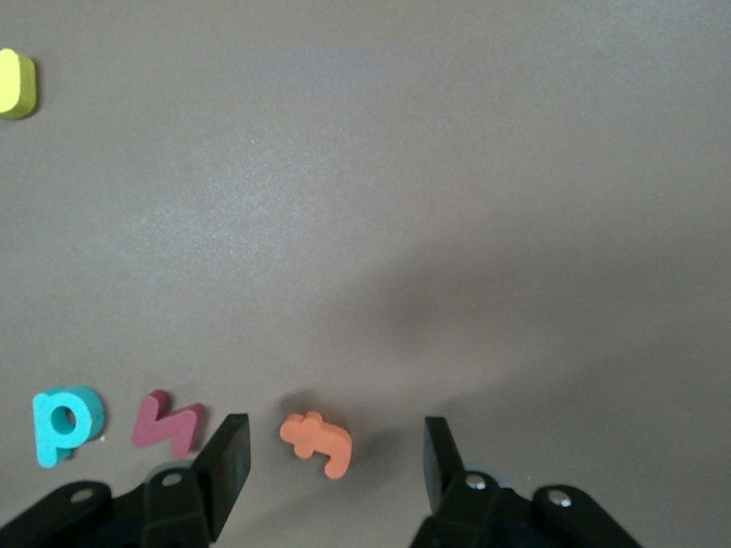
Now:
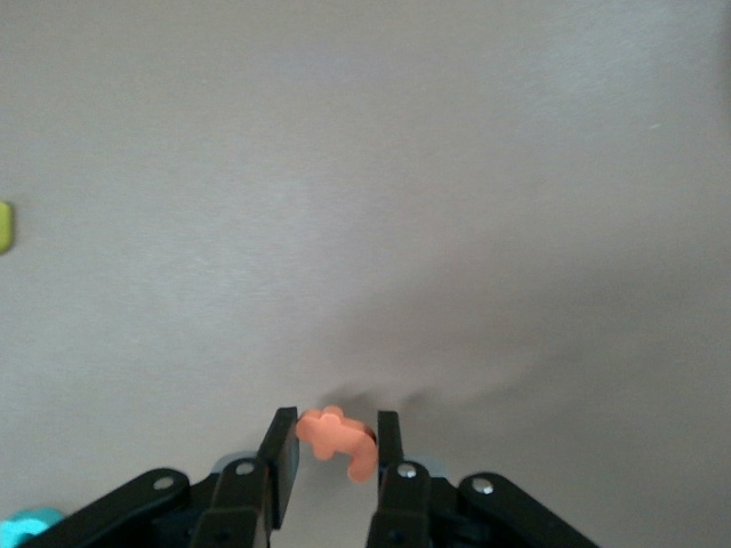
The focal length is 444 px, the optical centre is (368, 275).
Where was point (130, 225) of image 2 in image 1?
[166, 87]
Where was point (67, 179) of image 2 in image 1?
[97, 34]
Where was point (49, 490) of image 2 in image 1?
[84, 368]
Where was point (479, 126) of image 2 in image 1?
out of view
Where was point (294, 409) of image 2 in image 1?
on the gripper
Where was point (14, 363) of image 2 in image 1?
[44, 236]
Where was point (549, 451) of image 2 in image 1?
[615, 346]
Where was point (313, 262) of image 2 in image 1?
[366, 132]
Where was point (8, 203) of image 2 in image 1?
[33, 60]
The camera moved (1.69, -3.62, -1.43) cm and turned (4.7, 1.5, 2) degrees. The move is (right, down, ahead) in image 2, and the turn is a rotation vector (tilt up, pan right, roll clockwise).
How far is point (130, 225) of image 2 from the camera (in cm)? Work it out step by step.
Match in image 1: (166, 87)
Lens distortion: small
With the camera's turn undone = (166, 87) rotated by (-4.7, -1.5, -2) degrees = (152, 134)
Parallax in y = 134 − 225 = -91 px
Pixels from centre = 134 − 275 = -141 px
Depth = (focal length × move down − pixels from centre × move ahead) ÷ parallax = (444 × (-3.62) − (-141) × (-1.43)) ÷ (-91) = (-1607.28 − 201.63) ÷ (-91) = -1808.91 ÷ (-91) = 19.9 cm
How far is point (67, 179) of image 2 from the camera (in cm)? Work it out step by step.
Match in image 1: (97, 34)
Lens distortion: small
With the camera's turn undone = (97, 34) rotated by (-4.7, -1.5, -2) degrees = (84, 85)
Parallax in y = 85 − 179 = -94 px
Pixels from centre = 85 − 275 = -190 px
Depth = (focal length × move down − pixels from centre × move ahead) ÷ parallax = (444 × (-3.62) − (-190) × (-1.43)) ÷ (-94) = (-1607.28 − 271.7) ÷ (-94) = -1878.98 ÷ (-94) = 20.0 cm
